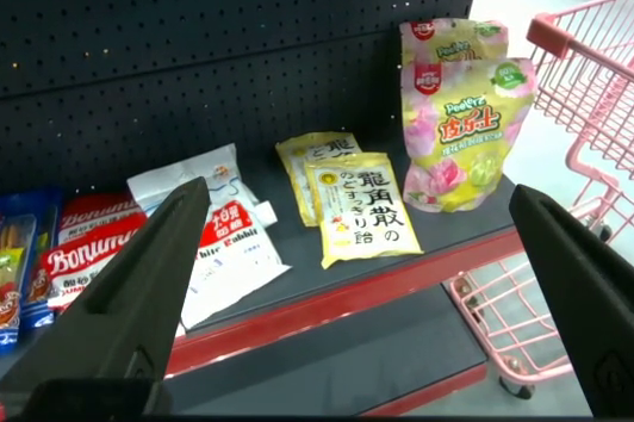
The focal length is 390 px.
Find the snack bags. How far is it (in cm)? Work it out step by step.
Position in the image: (364, 213)
Edge pixels: (317, 214), (402, 200)
Size in pixels = √((402 - 317)² + (214 - 200)²) = 86 px
Actual size ≈ 12.1 cm
Distance from the camera = focal length · actual size / size in pixels = 390 · 12.1 / 86 = 54.9 cm
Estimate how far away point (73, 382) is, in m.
0.065
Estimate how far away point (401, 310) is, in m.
0.890
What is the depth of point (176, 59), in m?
0.511
